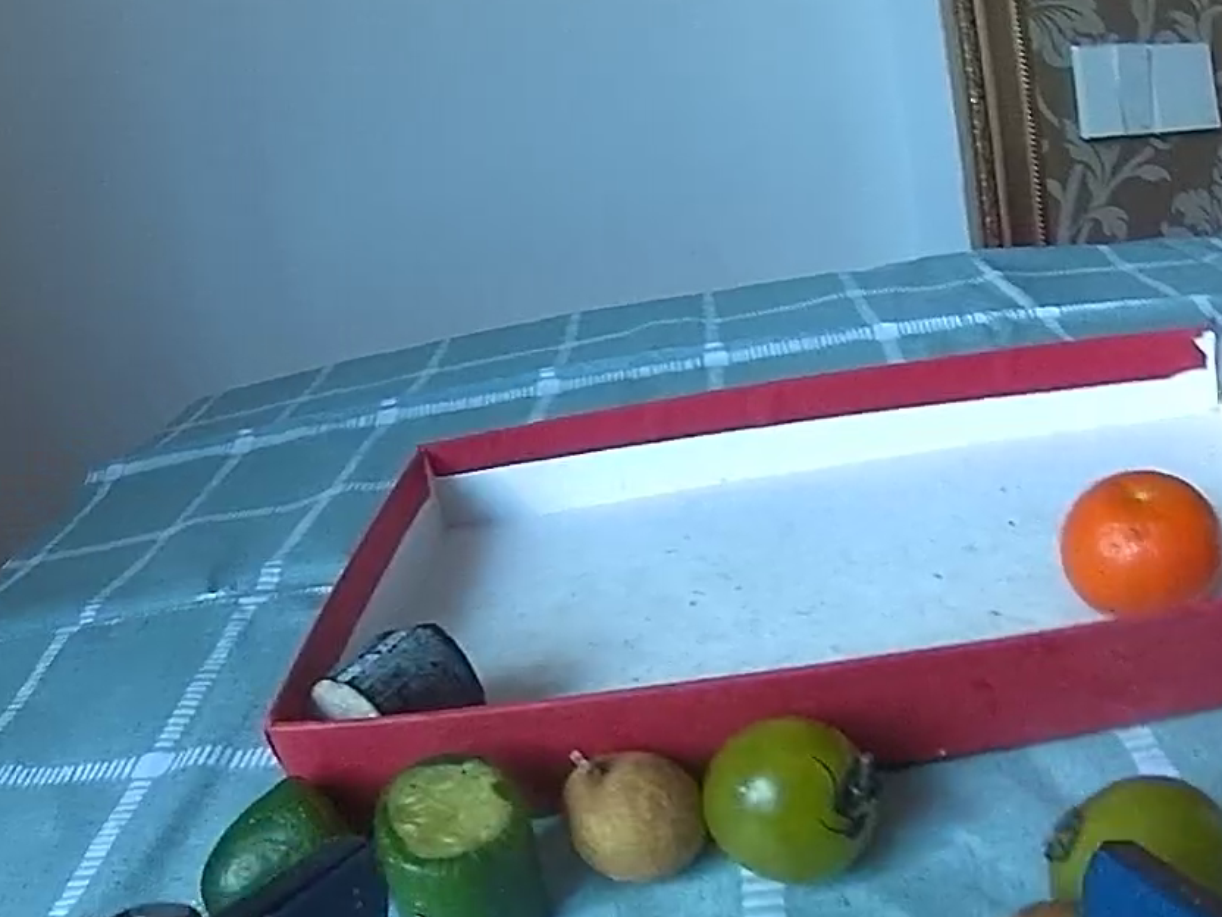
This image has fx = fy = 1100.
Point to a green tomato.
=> x=789, y=800
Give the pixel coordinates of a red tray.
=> x=917, y=681
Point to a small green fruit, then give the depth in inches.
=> x=266, y=833, 8.5 inches
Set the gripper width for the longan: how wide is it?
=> 1.1 inches.
